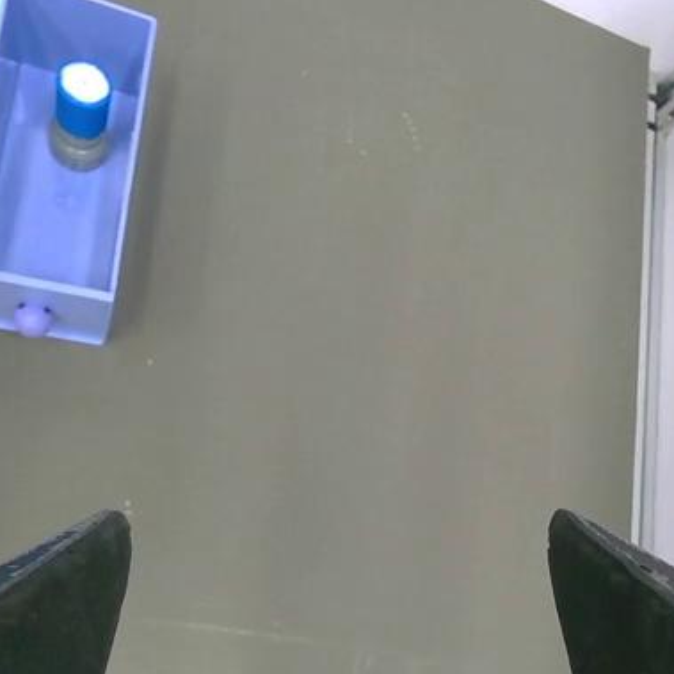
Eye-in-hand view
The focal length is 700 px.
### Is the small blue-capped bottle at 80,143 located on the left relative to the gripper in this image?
yep

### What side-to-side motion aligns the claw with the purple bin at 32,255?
left: 18.0 cm

